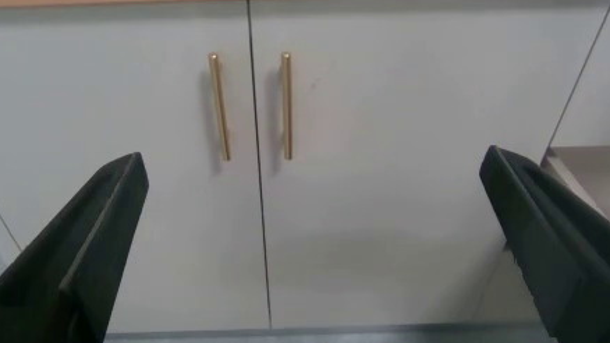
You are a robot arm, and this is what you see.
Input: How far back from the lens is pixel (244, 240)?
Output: 714 mm.
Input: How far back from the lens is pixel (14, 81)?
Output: 514 mm.
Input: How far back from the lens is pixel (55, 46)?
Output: 491 mm.
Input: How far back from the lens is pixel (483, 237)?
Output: 751 mm.
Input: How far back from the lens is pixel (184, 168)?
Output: 612 mm.
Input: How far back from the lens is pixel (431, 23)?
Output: 507 mm.
